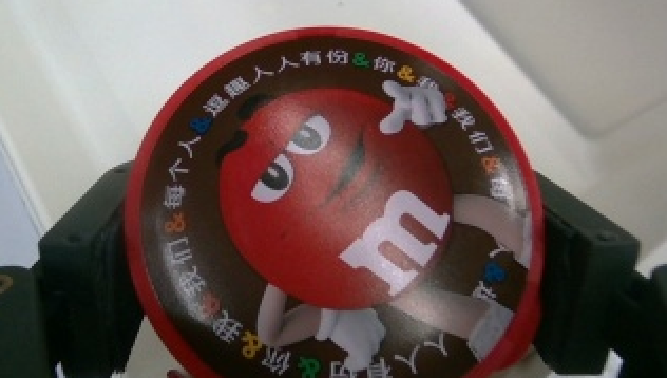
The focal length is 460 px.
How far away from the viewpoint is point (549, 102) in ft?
0.653

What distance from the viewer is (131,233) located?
0.068 meters

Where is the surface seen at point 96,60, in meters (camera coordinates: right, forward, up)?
(-0.096, 0.176, 0.052)

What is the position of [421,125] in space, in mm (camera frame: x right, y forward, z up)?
(14, 77, 11)

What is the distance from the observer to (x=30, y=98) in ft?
0.517

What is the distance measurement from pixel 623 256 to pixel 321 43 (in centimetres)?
5.6

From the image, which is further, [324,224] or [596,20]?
[596,20]

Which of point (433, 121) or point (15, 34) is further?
point (15, 34)

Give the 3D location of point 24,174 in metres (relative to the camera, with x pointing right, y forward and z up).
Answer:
(-0.096, 0.133, 0.004)

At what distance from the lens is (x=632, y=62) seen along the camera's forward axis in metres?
0.173

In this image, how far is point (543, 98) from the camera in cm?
20.0

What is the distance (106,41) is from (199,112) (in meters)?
0.136

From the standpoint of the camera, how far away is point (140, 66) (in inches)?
7.00

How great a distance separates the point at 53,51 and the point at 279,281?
0.540 feet

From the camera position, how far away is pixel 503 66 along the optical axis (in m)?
0.203

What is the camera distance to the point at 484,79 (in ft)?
0.652

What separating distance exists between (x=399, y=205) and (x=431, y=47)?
0.145 meters

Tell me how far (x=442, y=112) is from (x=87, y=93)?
0.149 metres

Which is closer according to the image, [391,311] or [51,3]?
[391,311]

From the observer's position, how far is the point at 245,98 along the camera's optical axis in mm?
76
